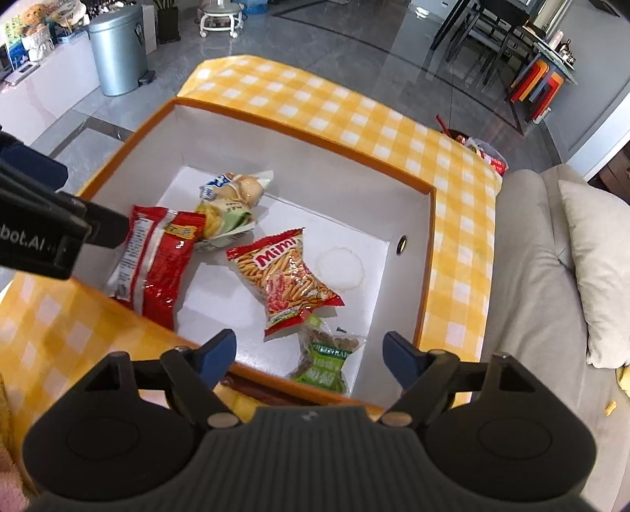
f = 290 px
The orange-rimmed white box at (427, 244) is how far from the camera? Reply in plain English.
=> Roughly 9 inches from the viewpoint.
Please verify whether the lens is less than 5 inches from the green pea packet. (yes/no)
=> No
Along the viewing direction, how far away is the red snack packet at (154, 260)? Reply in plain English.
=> Estimated at 10 inches.
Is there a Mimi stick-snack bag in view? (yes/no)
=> Yes
